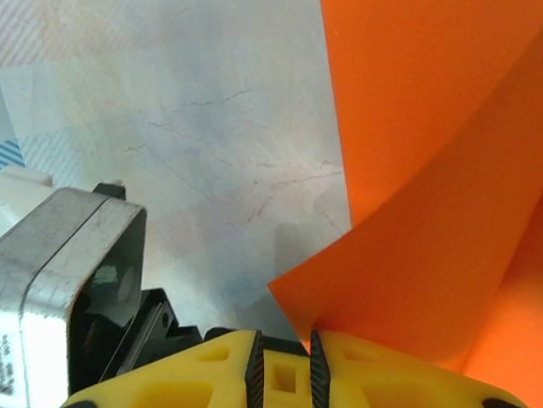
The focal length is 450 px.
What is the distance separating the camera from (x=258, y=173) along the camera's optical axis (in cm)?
16.0

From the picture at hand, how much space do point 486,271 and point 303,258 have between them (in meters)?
0.063

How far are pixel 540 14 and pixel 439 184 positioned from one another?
0.042m

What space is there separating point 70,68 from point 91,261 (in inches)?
8.99

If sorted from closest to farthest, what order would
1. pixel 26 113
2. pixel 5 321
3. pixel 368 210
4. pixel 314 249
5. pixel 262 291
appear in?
pixel 5 321, pixel 368 210, pixel 314 249, pixel 262 291, pixel 26 113

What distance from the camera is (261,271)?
0.597 ft

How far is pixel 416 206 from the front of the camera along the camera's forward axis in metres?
0.112

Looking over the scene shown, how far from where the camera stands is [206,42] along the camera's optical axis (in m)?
0.158

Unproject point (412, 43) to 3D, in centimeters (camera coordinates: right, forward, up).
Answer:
(3.2, 9.8, 3.6)

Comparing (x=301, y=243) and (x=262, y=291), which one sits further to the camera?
(x=262, y=291)

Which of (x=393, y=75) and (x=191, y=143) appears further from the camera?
(x=191, y=143)

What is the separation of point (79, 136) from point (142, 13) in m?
0.157

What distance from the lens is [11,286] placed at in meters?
0.097

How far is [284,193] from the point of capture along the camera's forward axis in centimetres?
15.2

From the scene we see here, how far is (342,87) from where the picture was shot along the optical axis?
117 millimetres

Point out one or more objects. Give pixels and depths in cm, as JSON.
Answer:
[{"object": "paper", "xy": [455, 137], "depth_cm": 10.2}]

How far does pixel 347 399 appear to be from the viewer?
6.4cm

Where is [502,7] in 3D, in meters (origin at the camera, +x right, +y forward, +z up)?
(0.044, 0.081, 0.037)
